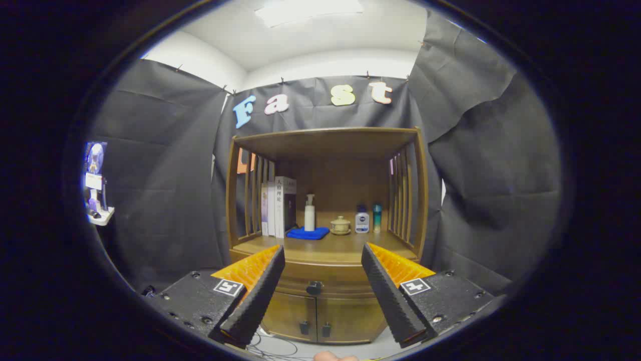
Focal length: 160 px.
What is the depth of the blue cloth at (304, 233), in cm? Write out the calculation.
Physical size ≈ 16.0 cm
Endpoints: (287, 233), (327, 233)
Apparent size = 327 − 287 = 40 px
Distance = focal length × physical size ÷ apparent size = 160 × 16.0 ÷ 40 = 64.0 cm
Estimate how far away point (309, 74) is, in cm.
145.6
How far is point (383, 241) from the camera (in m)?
0.522
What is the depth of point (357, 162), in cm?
73.9
